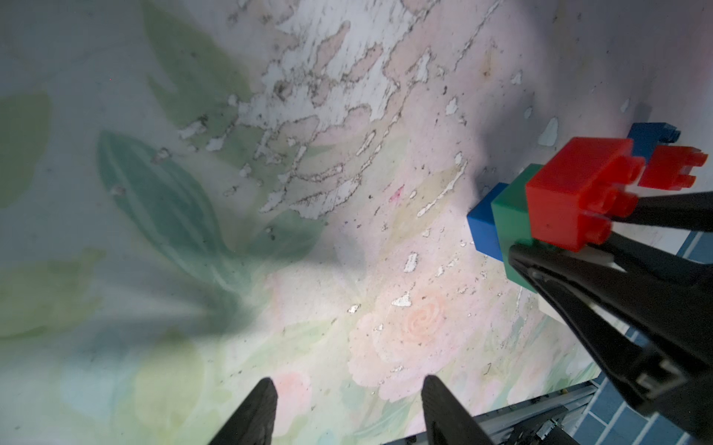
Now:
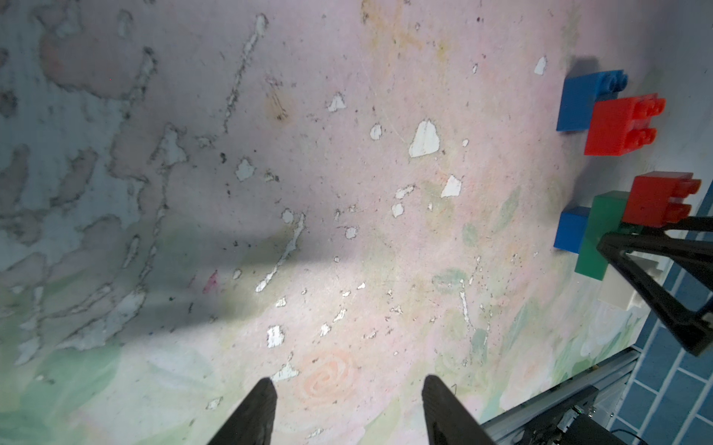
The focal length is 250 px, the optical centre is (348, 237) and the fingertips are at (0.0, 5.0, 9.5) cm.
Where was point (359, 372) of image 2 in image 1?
[443, 322]
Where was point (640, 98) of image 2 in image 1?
[695, 150]
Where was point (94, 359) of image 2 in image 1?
[305, 229]
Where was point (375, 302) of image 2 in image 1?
[475, 261]
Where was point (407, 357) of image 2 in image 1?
[474, 322]
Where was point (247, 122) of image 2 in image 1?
[468, 68]
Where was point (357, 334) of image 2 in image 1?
[455, 285]
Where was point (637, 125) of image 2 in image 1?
[684, 170]
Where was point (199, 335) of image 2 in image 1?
[371, 238]
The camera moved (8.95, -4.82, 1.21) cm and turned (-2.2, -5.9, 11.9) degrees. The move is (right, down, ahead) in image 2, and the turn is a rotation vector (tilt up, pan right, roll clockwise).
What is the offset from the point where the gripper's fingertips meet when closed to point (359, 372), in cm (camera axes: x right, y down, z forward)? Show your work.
In image 1: (443, 322)
Lens distortion: small
With the camera's turn undone = (443, 322) rotated by (2.2, 5.9, -11.9) degrees = (488, 291)
Shift in x = 488 - 359 = 129 px
Pixels from centre = 488 - 348 = 140 px
Depth = (focal length * move right - pixels from centre * move ahead) / shift = (250 * 8.95 - 140 * 1.21) / 129 = (2237.5 - 169.4) / 129 = 2068.1 / 129 = 16.0 cm
Right of the camera ~ 0.7 cm
Down from the camera ~ 8.1 cm
From the fingertips = (right, down, depth) - fingertips = (0.7, 8.1, 16.0) - (0.0, 5.0, 9.5) = (0.7, 3.1, 6.5) cm
Between the fingers? no
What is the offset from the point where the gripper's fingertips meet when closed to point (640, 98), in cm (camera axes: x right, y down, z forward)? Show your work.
In image 1: (695, 150)
Lens distortion: small
With the camera's turn undone = (695, 150) rotated by (2.2, 5.9, -11.9) degrees = (759, 36)
Shift in x = 759 - 640 = 119 px
Pixels from centre = 759 - 348 = 411 px
Depth = (focal length * move right - pixels from centre * move ahead) / shift = (250 * 8.95 - 411 * 1.21) / 119 = (2237.5 - 497.31) / 119 = 1740.19 / 119 = 14.6 cm
Right of the camera ~ 17.0 cm
Down from the camera ~ -7.7 cm
From the fingertips = (right, down, depth) - fingertips = (17.0, -7.7, 14.6) - (0.0, 5.0, 9.5) = (17.0, -12.7, 5.1) cm
Between the fingers? no
